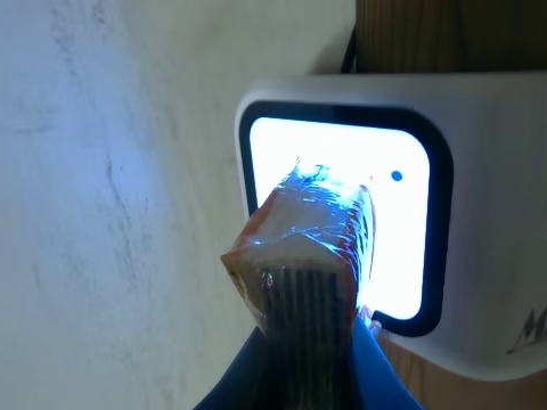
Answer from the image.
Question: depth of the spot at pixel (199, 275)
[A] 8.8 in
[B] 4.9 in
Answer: [A]

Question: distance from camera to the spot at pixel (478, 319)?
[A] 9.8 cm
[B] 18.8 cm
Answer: [A]

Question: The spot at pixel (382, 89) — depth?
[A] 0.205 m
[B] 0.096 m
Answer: [B]

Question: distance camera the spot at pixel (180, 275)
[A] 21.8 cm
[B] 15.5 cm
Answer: [A]

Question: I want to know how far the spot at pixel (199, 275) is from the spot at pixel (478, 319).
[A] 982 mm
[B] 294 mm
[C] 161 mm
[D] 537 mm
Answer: [C]

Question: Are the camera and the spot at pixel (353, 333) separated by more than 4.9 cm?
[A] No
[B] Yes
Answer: [B]

